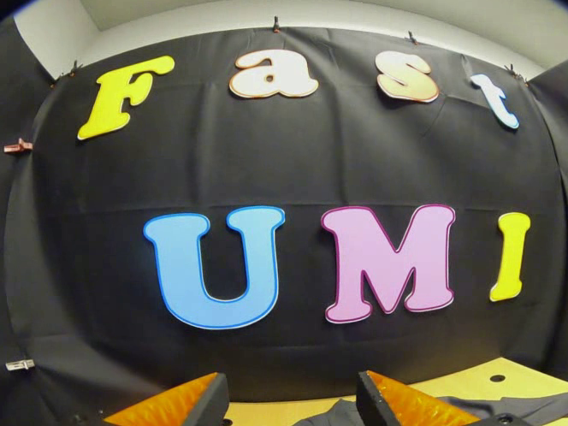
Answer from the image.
Question: How far is the surface at 213,148 from me, looking through this camera in centimeters?
Answer: approximately 64.7 cm

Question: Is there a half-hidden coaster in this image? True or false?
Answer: false

Question: Give a pixel on a desk, and its distance along the optical axis in centimeters.
Answer: 474,383, 52.6 cm

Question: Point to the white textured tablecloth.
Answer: no white textured tablecloth in this image

